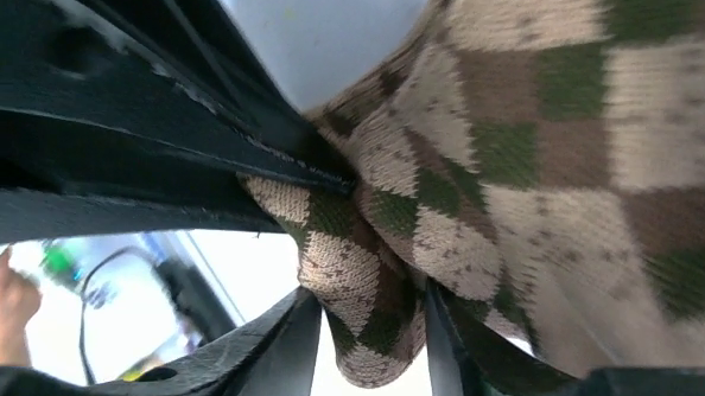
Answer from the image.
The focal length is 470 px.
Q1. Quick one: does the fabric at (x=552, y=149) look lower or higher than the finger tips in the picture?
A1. higher

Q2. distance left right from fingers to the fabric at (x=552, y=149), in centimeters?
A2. 3.5 right

